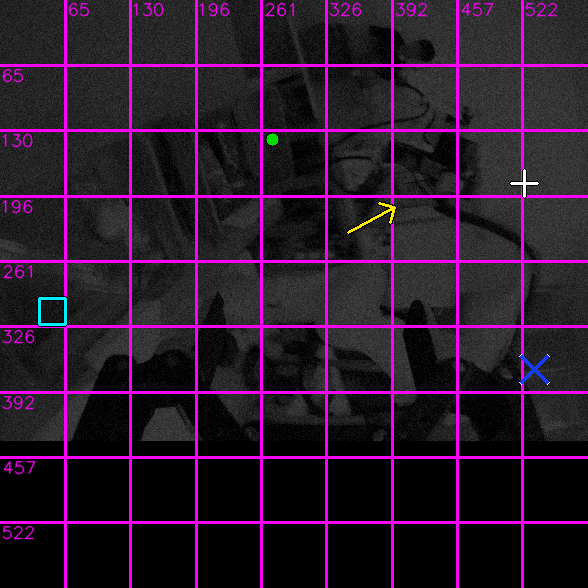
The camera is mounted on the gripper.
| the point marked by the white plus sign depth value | 10.1 feet |
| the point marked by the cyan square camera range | 1.1 feet |
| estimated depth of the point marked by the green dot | 2.4 feet |
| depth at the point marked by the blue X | 8.9 feet |
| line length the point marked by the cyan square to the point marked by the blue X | 13.3 feet |
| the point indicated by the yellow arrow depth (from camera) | 7.0 feet |
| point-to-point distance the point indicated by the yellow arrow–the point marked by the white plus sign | 7.1 feet |
